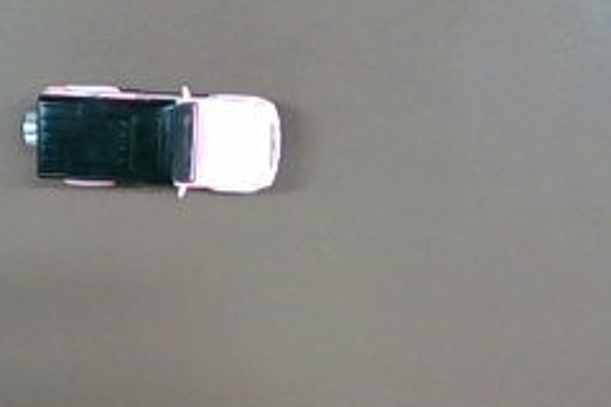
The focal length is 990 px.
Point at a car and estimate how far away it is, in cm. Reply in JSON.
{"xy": [184, 141], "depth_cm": 51.7}
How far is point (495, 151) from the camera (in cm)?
54.4
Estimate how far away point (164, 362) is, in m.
0.567
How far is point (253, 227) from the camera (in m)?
0.555
